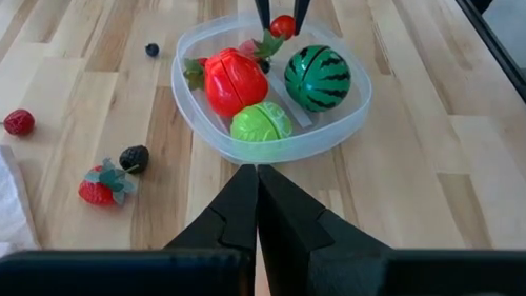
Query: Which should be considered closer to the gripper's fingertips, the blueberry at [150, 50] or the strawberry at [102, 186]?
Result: The strawberry
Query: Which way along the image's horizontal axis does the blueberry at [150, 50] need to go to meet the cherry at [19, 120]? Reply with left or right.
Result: Left
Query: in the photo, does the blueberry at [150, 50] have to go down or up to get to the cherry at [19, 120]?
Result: Down
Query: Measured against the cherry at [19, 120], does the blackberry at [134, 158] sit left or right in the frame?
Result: Right
